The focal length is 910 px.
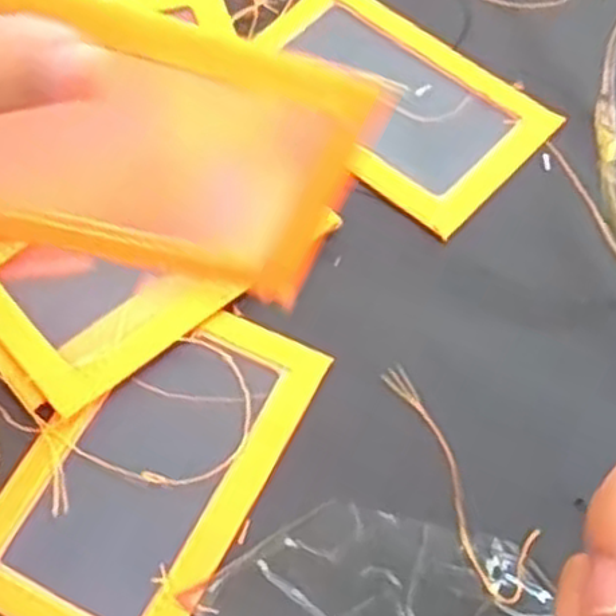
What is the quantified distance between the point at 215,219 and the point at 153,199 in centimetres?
1.6

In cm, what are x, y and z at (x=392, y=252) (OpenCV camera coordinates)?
(2.6, -1.7, 28.7)

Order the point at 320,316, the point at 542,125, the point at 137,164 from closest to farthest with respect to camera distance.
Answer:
1. the point at 137,164
2. the point at 320,316
3. the point at 542,125

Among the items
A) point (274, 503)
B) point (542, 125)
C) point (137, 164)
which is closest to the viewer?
point (137, 164)

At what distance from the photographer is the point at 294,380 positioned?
263 millimetres

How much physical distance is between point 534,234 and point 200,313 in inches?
4.21

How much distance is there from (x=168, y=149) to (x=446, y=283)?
107 mm

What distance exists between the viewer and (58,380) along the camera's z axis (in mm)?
259

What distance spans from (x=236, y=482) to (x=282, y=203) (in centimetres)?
7.9

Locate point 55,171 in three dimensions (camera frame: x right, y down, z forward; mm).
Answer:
(-57, -31, 207)

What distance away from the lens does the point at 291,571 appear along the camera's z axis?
0.782 ft

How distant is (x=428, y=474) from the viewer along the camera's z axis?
256mm

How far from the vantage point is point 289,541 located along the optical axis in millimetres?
242

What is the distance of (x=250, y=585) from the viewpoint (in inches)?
9.31

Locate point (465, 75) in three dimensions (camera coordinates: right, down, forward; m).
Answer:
(0.055, -0.081, 0.322)

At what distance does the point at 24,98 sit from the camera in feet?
0.61

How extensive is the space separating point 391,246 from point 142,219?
93mm

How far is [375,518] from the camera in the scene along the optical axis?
24.3cm

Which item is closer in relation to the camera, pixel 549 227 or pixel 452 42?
pixel 549 227

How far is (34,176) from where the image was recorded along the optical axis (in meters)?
0.21

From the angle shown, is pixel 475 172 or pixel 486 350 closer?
pixel 486 350

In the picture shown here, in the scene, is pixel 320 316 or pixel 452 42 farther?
pixel 452 42

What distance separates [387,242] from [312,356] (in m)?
0.05
